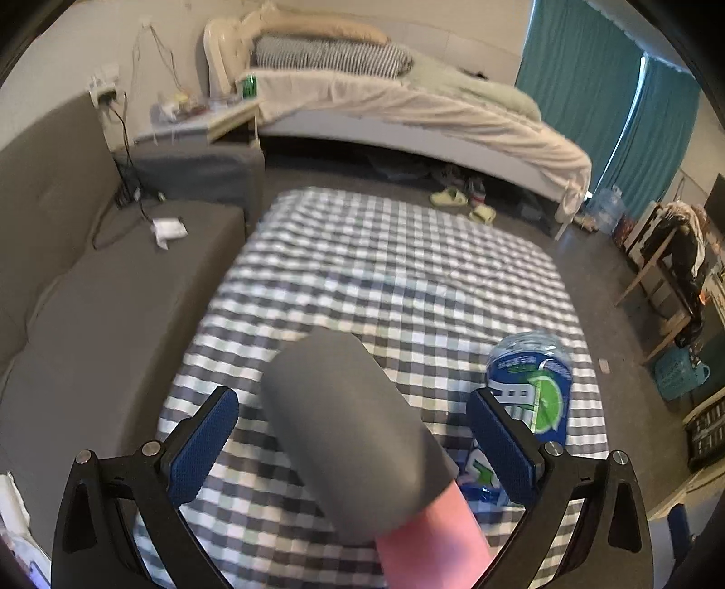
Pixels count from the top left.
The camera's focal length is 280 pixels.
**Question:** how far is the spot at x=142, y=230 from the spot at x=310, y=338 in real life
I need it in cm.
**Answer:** 71.3 centimeters

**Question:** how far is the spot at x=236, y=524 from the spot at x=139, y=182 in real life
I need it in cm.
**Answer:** 93.0 centimeters

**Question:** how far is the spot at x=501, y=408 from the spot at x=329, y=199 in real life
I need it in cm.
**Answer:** 31.6 centimeters

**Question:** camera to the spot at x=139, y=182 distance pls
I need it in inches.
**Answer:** 24.1 inches

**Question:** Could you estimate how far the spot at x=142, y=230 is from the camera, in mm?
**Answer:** 561 millimeters

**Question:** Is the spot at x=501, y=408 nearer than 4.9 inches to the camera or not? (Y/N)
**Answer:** Y

